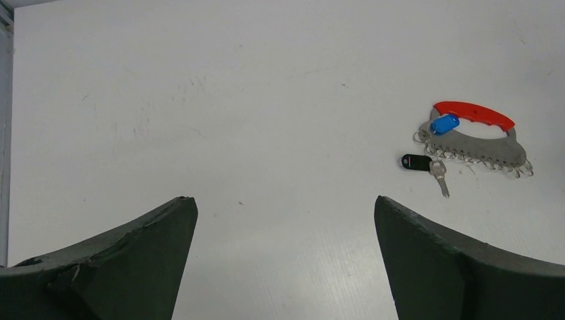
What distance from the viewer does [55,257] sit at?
7.6 centimetres

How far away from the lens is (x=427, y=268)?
9.1 cm

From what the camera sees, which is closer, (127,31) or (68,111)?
(68,111)

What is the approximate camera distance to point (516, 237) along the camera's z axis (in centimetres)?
37.2

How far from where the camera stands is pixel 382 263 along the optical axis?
37.0 cm

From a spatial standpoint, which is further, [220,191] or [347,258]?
[220,191]

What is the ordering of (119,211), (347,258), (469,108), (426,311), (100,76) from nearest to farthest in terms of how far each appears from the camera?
(426,311) → (347,258) → (119,211) → (469,108) → (100,76)

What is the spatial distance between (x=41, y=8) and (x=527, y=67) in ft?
2.609

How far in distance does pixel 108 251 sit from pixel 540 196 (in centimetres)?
48.7

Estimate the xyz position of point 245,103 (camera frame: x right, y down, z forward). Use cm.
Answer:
(-5.4, -8.2, 45.4)

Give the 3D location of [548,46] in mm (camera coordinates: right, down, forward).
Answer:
(407, -173, 466)

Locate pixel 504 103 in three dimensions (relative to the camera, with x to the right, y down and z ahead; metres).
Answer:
(0.317, -0.080, 0.436)

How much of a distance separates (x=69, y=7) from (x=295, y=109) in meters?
0.440

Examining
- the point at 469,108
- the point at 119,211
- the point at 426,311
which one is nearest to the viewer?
the point at 426,311

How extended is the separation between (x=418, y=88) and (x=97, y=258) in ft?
1.524

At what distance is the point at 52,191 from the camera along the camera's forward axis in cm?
41.9

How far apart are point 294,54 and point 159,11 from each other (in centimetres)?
24.6

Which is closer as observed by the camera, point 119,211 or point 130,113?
point 119,211

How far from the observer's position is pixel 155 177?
42.0 centimetres

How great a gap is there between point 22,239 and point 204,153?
256 millimetres

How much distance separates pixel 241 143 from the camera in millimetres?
432

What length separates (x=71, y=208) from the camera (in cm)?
40.9

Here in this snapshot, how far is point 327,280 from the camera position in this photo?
0.366 metres
